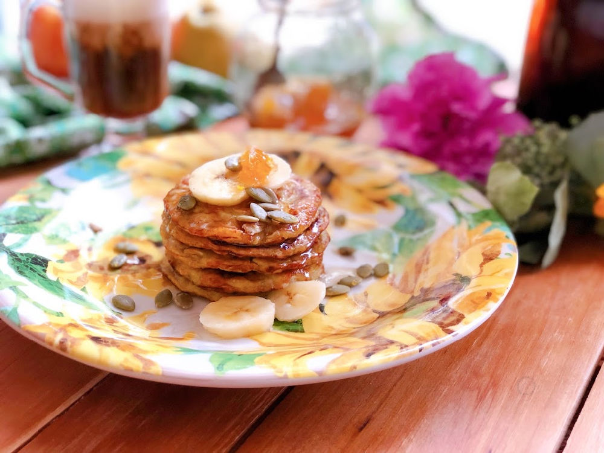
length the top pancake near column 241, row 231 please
7.0 centimeters
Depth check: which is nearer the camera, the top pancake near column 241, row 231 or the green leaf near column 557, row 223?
the top pancake
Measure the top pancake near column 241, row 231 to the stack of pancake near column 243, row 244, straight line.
0.8 centimeters
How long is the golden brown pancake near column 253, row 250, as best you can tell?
7.1 centimeters
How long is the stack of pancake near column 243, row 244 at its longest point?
7.9 centimeters
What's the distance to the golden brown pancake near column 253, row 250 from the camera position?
44.2 centimeters
